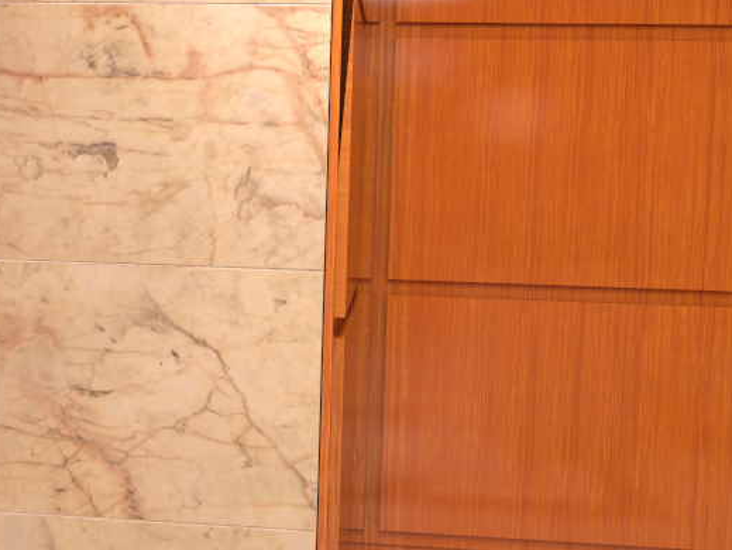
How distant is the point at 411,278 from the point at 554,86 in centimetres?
73

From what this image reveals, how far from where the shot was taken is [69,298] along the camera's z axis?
2.85m

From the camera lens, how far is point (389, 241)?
3939 millimetres

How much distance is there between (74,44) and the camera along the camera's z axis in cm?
280

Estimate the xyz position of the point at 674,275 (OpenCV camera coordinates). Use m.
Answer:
(0.93, 0.00, 3.93)

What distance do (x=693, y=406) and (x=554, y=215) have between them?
72cm

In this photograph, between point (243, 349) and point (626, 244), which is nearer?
point (243, 349)

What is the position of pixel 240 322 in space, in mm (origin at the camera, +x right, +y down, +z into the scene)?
(-287, 108, 2845)

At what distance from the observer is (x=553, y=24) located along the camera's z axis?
3.89 meters

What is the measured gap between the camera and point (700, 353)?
394 cm

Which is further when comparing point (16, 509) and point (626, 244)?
point (626, 244)

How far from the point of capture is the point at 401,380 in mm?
3975

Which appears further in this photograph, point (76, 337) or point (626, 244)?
point (626, 244)

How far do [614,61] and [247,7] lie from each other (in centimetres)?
149

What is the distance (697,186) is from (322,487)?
168 cm

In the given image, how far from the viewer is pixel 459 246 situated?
394cm

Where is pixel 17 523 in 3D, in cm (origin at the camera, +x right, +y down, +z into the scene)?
(-82, 59, 290)

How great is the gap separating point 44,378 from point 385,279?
1.39 m

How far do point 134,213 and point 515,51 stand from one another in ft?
5.05

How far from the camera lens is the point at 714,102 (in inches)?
153

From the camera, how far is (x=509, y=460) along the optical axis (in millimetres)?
3989
